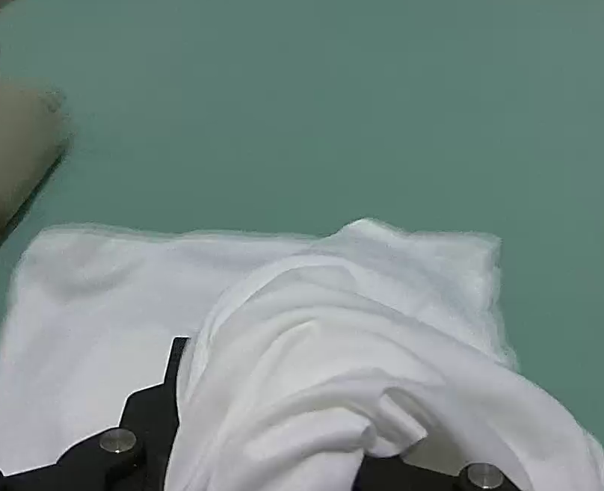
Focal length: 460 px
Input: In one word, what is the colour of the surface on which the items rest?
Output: Green
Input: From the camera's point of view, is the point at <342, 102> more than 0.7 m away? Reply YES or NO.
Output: NO
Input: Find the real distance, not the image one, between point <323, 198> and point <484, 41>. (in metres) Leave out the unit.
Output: 0.345
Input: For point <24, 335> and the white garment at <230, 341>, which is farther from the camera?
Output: point <24, 335>
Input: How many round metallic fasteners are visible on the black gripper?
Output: Two fasteners
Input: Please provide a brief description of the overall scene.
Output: A black gripper holds a bunched piece of white fabric in the foreground, with more white fabric lying flat beneath it. The surroundings are a plain, muted expanse, and part of a blurred beige object is visible at the left edge.
